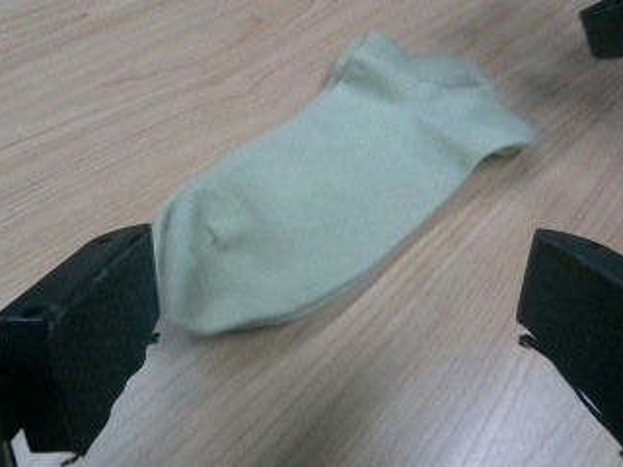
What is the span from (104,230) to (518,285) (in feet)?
0.536

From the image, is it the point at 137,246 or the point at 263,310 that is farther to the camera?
the point at 263,310

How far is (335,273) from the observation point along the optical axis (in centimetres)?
16.2

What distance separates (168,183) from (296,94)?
0.083m

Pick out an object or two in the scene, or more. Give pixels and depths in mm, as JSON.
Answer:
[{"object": "sock", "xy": [345, 195], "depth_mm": 181}]

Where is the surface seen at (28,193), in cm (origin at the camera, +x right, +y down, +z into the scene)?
(-11.4, -1.6, 16.6)

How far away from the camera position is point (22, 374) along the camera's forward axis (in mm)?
61

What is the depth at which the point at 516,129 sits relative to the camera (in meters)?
0.199

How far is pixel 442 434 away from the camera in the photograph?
135 mm

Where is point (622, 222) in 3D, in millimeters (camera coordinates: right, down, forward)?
(139, -5, 192)

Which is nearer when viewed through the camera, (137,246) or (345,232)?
(137,246)

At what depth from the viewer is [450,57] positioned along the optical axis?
223mm

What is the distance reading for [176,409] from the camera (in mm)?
130

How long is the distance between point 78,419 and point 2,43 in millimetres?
230

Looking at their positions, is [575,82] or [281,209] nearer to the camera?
[281,209]

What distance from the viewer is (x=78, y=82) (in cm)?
20.2

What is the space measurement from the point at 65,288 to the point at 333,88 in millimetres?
173

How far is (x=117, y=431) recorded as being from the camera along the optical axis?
4.91 inches
